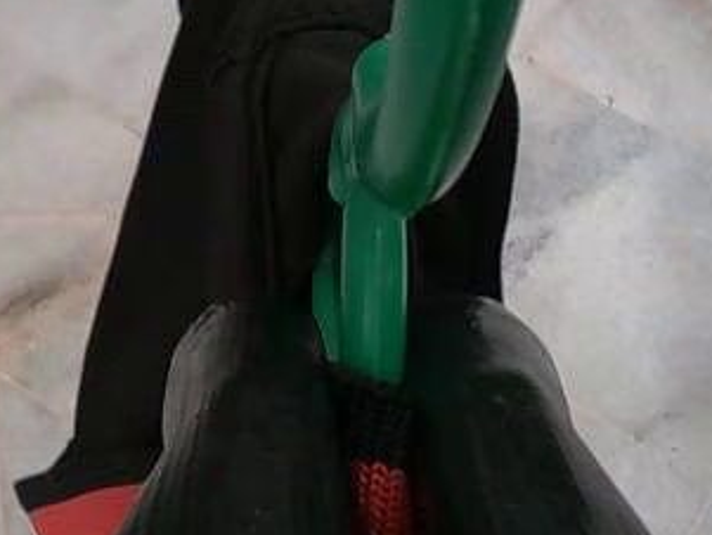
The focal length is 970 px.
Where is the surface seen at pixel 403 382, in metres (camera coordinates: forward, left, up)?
(0.076, -0.004, -0.009)

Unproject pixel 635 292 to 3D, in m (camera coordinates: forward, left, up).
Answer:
(0.778, -0.219, -0.019)

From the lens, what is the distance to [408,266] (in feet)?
0.266

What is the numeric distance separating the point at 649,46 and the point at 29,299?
1.893ft

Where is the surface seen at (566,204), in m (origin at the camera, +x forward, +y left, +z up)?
(0.809, -0.172, 0.053)

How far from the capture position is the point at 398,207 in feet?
0.240

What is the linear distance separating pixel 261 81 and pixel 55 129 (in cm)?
74.4

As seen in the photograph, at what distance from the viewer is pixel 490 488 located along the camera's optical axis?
0.206ft

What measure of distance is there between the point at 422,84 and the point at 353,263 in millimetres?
21

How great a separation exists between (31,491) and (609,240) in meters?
0.706

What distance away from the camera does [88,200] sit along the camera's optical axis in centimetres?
78.6

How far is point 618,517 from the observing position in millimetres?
63

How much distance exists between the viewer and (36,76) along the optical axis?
32.69 inches

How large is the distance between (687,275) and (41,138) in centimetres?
54.5

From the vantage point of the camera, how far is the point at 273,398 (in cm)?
6.6

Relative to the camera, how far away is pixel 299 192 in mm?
103

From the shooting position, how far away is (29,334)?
740 mm

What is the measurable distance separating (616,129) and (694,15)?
142 mm
